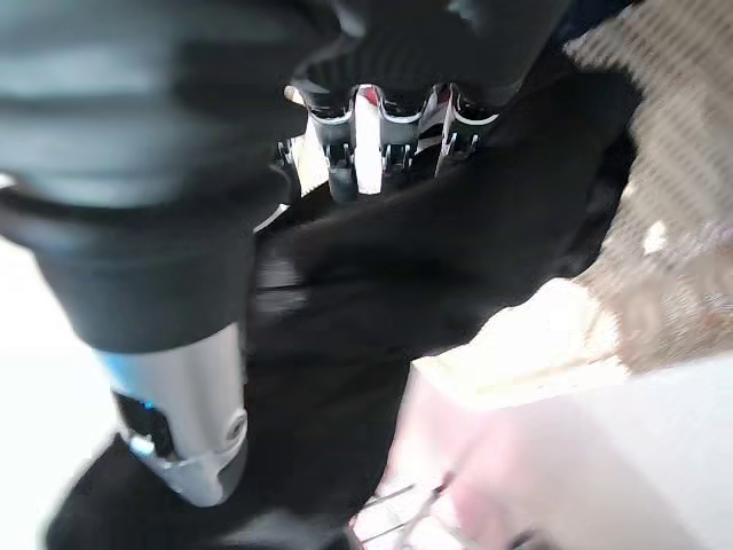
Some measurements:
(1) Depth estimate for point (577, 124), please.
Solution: 136 millimeters
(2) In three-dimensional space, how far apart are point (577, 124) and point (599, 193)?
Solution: 34 millimeters
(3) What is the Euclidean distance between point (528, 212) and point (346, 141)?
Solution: 70 millimeters
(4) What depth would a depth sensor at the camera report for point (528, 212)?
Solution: 127 millimeters
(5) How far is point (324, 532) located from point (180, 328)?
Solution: 85 millimeters
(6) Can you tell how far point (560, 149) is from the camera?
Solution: 131 millimeters
